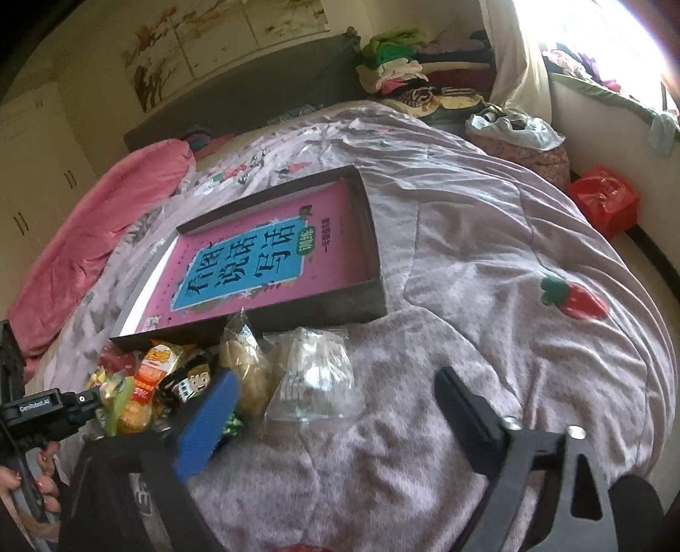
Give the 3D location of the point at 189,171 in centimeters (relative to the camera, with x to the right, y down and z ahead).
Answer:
(-59.2, -50.3, 83.5)

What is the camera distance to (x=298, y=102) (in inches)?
62.01

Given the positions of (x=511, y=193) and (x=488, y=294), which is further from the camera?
(x=511, y=193)

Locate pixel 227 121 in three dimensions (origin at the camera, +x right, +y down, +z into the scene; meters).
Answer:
(-0.887, -1.425, 1.619)

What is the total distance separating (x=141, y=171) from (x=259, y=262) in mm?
891

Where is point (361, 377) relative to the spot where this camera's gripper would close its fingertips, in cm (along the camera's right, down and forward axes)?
(1.4, 1.4, 2.8)

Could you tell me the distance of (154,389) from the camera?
0.505 feet

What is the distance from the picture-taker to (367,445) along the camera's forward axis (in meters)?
0.123

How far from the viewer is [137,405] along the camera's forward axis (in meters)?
0.141

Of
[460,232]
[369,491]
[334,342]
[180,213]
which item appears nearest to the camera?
[369,491]

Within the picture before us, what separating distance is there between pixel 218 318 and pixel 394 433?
14.4cm

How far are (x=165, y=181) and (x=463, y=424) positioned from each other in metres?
1.060

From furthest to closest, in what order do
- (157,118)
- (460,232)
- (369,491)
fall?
(157,118) → (460,232) → (369,491)

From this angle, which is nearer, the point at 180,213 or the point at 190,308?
the point at 190,308

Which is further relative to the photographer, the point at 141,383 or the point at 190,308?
the point at 190,308

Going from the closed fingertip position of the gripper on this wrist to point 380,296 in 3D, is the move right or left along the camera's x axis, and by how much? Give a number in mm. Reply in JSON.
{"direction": "right", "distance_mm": 27}

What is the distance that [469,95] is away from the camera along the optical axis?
105.9 cm

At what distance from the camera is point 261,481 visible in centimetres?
12.3

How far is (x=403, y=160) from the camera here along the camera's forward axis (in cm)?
35.4

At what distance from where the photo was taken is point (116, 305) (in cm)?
30.1

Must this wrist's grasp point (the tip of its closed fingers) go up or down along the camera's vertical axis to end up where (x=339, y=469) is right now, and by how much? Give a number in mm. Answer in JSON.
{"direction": "down", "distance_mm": 56}

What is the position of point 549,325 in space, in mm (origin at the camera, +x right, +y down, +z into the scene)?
(149, 20, 138)

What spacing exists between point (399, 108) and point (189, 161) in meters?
1.139

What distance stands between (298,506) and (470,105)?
1.777 m

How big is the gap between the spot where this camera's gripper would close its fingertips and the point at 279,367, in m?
0.034

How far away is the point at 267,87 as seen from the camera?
4.829ft

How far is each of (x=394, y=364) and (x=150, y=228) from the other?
2.048 feet
